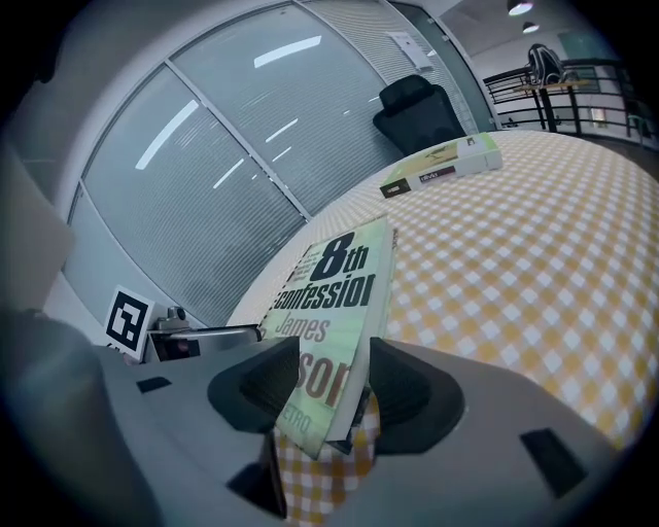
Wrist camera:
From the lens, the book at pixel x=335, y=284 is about 13.9 centimeters away.
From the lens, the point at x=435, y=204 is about 20.3 centimeters away.
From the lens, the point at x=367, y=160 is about 89.4 centimeters away.
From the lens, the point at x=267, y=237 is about 88.8 centimeters away.
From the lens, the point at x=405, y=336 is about 11.2 centimeters away.
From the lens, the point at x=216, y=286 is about 87.9 centimeters away.
